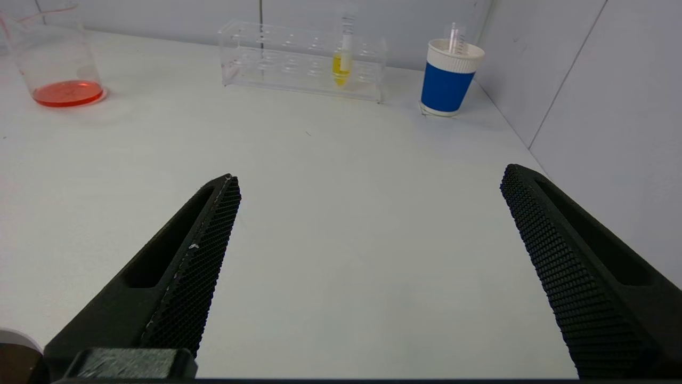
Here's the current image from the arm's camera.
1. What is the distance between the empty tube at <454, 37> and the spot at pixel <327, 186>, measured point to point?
About 303 millimetres.
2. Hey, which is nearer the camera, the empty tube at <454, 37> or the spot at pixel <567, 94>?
The spot at pixel <567, 94>.
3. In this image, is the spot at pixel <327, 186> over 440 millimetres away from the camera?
No.
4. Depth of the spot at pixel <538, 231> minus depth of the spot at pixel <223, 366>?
About -106 millimetres.
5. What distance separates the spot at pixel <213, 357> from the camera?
About 208 millimetres.
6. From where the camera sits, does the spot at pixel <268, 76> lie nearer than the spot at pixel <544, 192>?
No.
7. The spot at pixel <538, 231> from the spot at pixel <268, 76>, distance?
About 498 millimetres.
